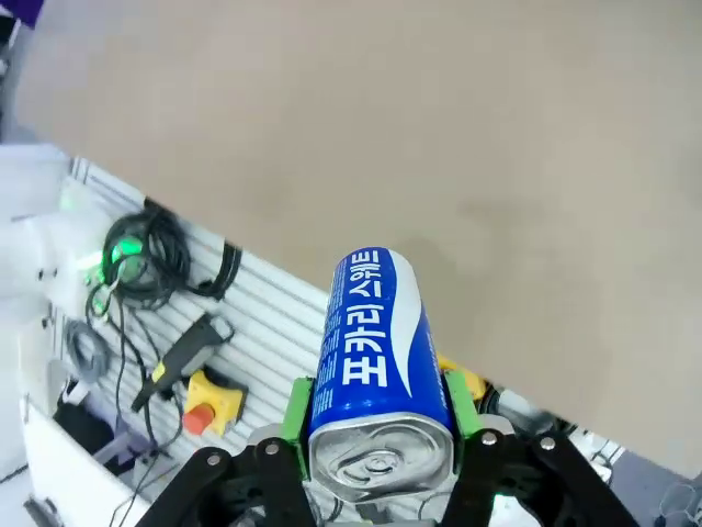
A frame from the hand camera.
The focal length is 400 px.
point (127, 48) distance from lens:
0.379 m
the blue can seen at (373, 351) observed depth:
0.125 m
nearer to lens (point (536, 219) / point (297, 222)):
point (536, 219)
